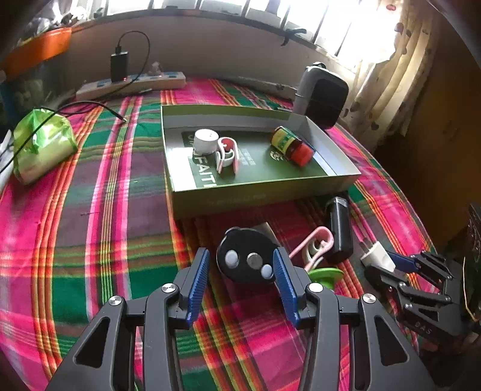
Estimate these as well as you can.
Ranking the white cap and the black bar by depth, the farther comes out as the white cap.
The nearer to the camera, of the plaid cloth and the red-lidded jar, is the plaid cloth.
